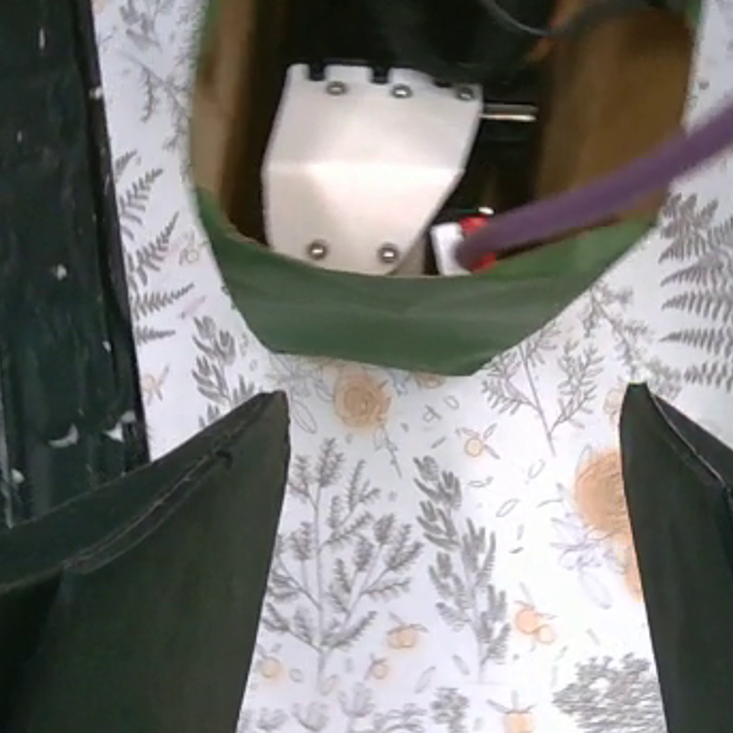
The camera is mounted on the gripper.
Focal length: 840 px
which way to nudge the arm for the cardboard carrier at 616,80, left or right Right
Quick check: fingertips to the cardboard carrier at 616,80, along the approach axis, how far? Roughly 11.7cm
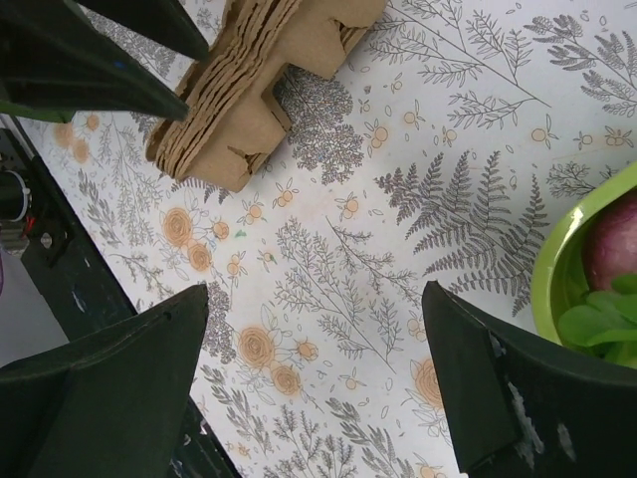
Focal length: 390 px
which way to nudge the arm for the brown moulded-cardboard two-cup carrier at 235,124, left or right Left
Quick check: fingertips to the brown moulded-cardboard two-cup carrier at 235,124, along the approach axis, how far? Roughly 15.8cm
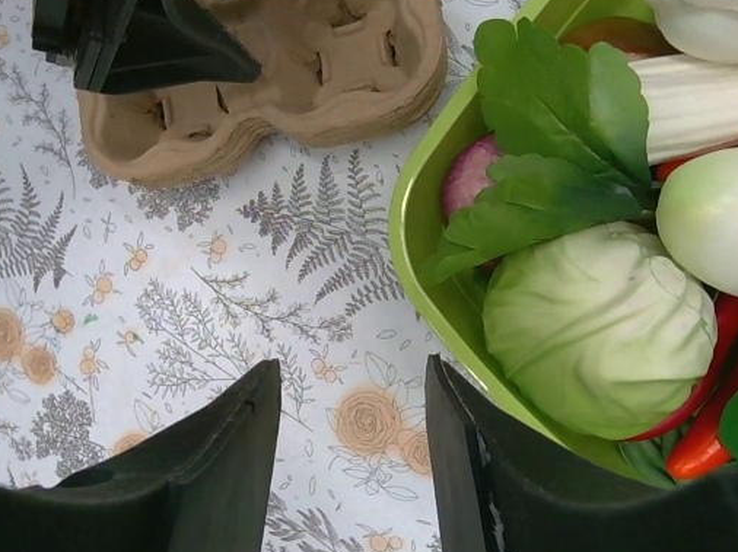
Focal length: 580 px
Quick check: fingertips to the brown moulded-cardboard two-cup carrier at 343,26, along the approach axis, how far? Roughly 25.7cm
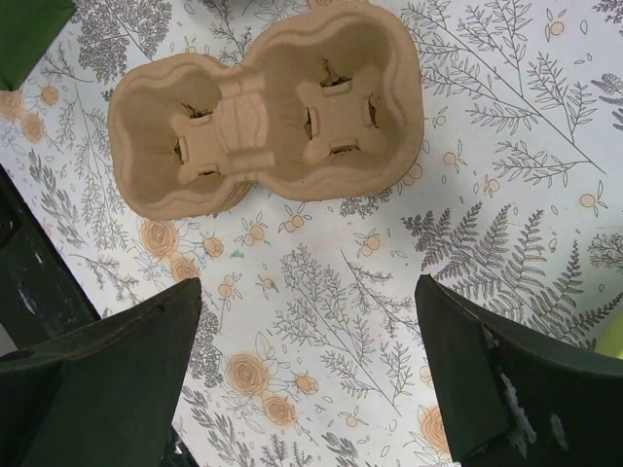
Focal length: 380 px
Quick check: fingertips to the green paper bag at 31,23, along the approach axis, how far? Roughly 26.5cm
